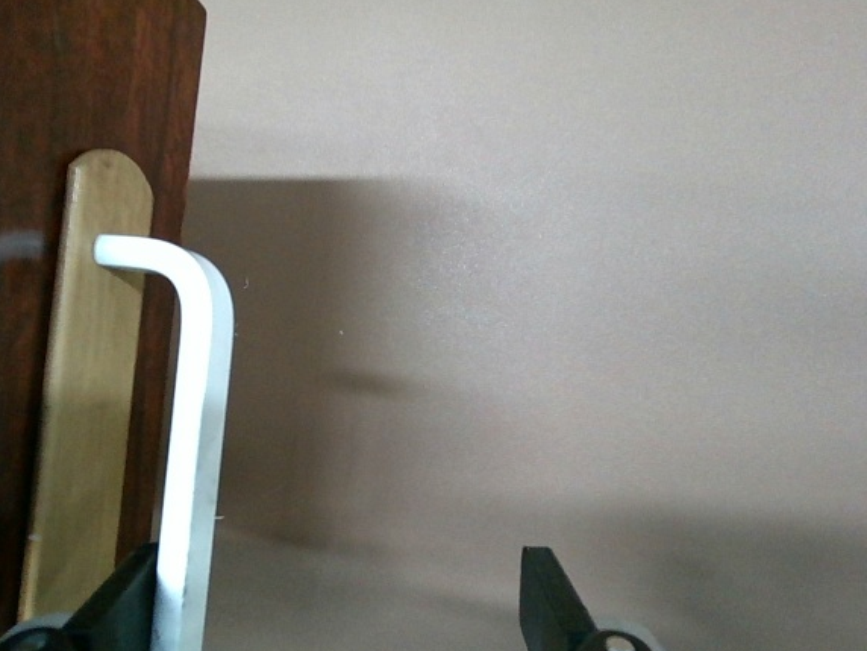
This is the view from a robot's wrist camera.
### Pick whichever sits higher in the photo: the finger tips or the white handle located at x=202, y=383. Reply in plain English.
The white handle located at x=202, y=383 is higher in the photo.

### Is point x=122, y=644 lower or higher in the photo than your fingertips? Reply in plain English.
Point x=122, y=644 is lower in the photo.

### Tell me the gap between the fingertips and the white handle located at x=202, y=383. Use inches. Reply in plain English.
From the fingertips, the distance to the white handle located at x=202, y=383 comes to 2.7 in.

